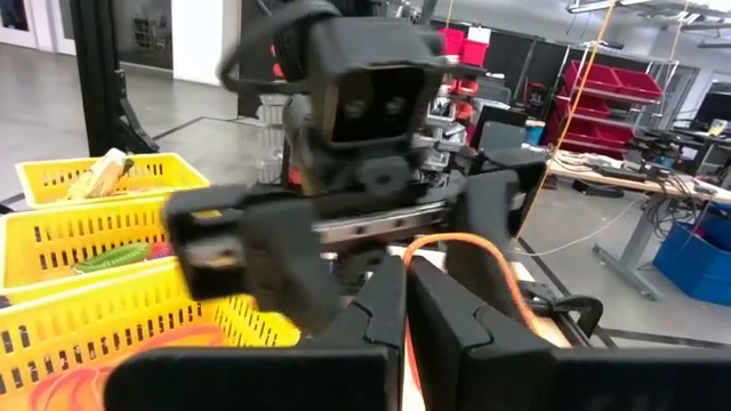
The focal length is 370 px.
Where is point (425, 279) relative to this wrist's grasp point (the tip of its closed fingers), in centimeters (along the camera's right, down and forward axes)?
(0.3, -0.2, -2.3)

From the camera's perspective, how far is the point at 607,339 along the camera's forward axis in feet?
6.43

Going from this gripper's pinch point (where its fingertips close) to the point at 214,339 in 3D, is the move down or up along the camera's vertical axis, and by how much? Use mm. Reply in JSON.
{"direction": "down", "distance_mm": 78}

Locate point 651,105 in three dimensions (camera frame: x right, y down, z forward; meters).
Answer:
(3.221, -1.158, 4.113)

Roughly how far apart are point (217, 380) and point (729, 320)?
10.974 feet

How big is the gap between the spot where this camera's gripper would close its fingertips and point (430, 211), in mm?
72

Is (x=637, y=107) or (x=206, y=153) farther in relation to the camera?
(x=637, y=107)

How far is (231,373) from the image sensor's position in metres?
0.04

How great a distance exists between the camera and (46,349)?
0.22 meters

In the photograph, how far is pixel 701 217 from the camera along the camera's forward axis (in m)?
2.50

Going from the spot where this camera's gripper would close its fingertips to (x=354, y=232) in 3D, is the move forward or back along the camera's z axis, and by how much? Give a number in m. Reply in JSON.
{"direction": "forward", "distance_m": 0.057}

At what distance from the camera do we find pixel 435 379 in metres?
0.07

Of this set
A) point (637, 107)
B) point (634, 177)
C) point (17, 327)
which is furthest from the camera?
point (637, 107)

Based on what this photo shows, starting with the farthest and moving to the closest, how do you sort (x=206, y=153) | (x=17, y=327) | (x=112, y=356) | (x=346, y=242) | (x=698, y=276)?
(x=206, y=153) > (x=698, y=276) > (x=112, y=356) > (x=17, y=327) > (x=346, y=242)

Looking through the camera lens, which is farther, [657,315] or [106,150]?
[657,315]

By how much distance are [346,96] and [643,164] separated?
2.81 meters

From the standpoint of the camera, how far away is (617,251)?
2.98m

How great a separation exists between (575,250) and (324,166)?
3250mm

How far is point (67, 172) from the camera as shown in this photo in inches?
15.24

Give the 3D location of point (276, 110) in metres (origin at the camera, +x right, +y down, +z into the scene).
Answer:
(-0.620, -0.672, 2.526)

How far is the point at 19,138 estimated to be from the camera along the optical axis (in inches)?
107.13

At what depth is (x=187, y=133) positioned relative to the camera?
11.941ft

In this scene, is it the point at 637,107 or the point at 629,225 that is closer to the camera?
the point at 629,225

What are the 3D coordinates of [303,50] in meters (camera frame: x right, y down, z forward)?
(-0.029, -0.072, 0.168)

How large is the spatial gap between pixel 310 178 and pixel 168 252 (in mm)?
220

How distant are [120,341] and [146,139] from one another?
0.34m
